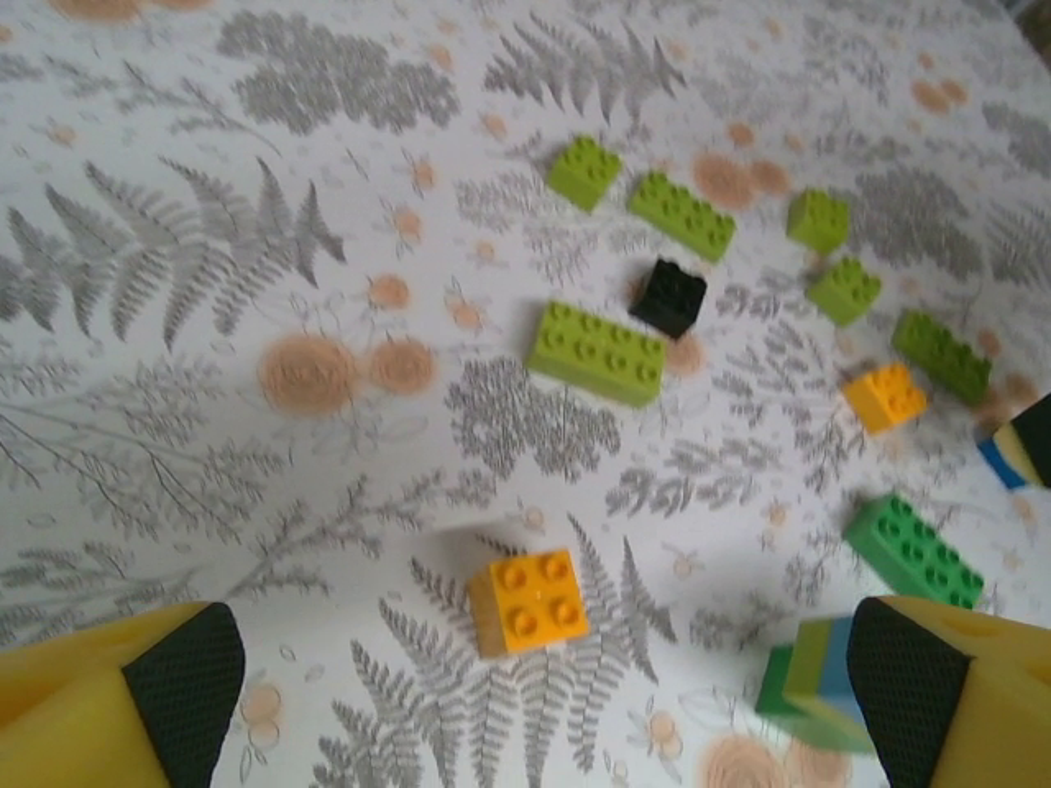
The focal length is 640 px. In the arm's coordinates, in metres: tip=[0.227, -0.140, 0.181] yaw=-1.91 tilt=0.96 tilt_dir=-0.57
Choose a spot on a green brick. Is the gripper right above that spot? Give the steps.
Green brick: pixel (582, 348)
Spot straight below the gripper: (398, 686)
Error right in the image ≈ 0.069 m
Error up in the image ≈ 0.144 m
Image right, in the arm's axes = (cos(yaw), sin(yaw)) = (cos(-1.91), sin(-1.91)) = (-0.333, -0.943)
Image up, in the arm's axes = (-sin(yaw), cos(yaw)) = (0.943, -0.333)
Move = error right × image right + error up × image up = 0.069 × (-0.333, -0.943) + 0.144 × (0.943, -0.333) = (0.113, -0.113) m
Target = tip + move = (0.227, -0.140) + (0.113, -0.113) = (0.340, -0.253) m
Distance to move = √(0.113² + (-0.113)²) = 0.160 m
Lined up (within 0.02 m)? 0.160 ≥ 0.02, so no
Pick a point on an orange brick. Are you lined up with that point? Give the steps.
Orange brick: pixel (527, 603)
Spot straight below the gripper: (398, 686)
Error right in the image ≈ 0.038 m
Error up in the image ≈ 0.026 m
Image right, in the arm's axes = (cos(yaw), sin(yaw)) = (cos(-1.91), sin(-1.91)) = (-0.333, -0.943)
Image up, in the arm's axes = (-sin(yaw), cos(yaw)) = (0.943, -0.333)
Move = error right × image right + error up × image up = 0.038 × (-0.333, -0.943) + 0.026 × (0.943, -0.333) = (0.012, -0.044) m
Target = tip + move = (0.227, -0.140) + (0.012, -0.044) = (0.239, -0.184) m
Distance to move = √(0.012² + (-0.044)²) = 0.046 m
Lined up (within 0.02 m)? 0.046 ≥ 0.02, so no
